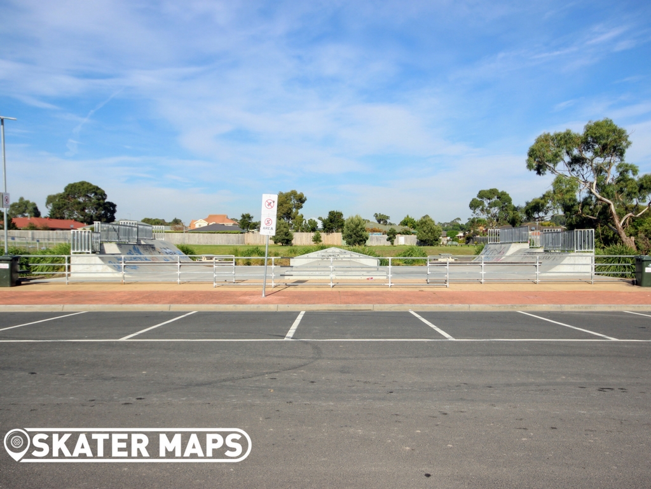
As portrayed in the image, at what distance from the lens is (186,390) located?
19.6ft

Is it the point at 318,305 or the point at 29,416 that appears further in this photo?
the point at 318,305

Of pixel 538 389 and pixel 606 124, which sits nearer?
pixel 538 389

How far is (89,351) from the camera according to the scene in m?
8.20

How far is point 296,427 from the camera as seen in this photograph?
4.81 meters

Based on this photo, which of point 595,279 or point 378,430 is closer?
point 378,430

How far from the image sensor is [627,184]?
32312 mm

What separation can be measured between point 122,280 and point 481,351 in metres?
15.6

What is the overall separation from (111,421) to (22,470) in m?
1.01

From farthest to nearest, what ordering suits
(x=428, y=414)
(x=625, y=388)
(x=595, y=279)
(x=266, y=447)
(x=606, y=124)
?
(x=606, y=124) → (x=595, y=279) → (x=625, y=388) → (x=428, y=414) → (x=266, y=447)

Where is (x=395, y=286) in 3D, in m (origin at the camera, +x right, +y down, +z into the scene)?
(2.82, 1.70, 18.61)

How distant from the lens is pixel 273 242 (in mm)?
68375

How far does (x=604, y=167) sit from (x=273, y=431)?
36503 millimetres

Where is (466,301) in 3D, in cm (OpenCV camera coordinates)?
(433, 175, 1423)

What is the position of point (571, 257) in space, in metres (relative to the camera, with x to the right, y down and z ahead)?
(12.78, 0.68, 24.02)

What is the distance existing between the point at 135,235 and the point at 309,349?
23085 millimetres

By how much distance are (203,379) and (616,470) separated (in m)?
4.89

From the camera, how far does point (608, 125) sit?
32.6 metres

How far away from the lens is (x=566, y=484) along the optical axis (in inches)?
145

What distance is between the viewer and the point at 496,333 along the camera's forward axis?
991cm

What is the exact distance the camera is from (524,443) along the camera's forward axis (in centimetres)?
443

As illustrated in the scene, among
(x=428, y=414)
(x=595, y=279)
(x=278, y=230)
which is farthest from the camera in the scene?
(x=278, y=230)

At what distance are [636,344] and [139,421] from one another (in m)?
8.80
